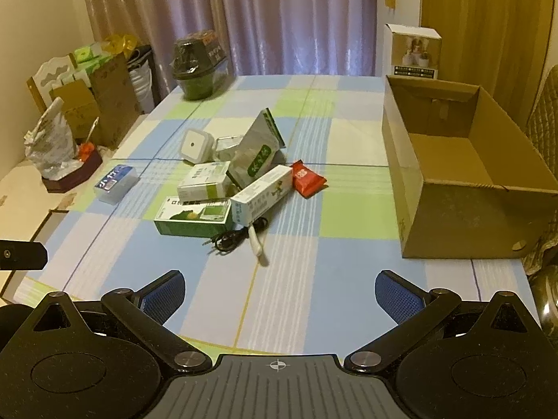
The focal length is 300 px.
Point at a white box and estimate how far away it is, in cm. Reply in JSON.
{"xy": [274, 184], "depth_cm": 44.3}
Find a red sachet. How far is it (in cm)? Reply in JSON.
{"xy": [308, 182], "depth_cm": 48.5}
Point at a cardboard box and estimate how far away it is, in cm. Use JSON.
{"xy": [473, 188], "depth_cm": 27.8}
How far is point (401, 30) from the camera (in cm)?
61.9
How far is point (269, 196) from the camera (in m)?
0.44
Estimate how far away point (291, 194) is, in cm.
49.0
